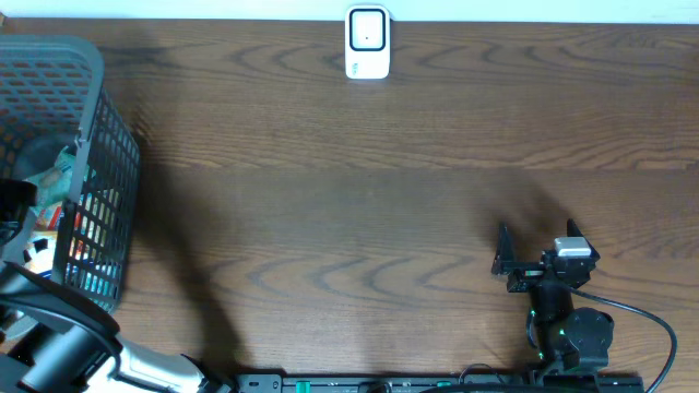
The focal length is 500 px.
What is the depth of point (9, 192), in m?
0.69
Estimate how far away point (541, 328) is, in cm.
68.2
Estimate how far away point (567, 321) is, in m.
0.60
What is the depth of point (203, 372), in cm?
69.9
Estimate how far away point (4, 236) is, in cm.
68.2
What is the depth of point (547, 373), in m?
0.65
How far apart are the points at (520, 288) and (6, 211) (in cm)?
73.6
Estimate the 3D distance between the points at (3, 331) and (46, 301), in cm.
6.7
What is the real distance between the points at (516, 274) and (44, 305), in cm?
56.8
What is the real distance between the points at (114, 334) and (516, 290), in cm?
54.2
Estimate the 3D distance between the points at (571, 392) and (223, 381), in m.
0.47
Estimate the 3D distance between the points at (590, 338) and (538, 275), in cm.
12.1
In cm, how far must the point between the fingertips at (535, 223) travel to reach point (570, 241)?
5.8
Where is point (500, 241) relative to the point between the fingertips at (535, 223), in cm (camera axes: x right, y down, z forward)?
-5.5, 2.8, -0.4
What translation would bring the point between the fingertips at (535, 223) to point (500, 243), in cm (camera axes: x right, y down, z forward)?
-5.5, 3.1, -0.4
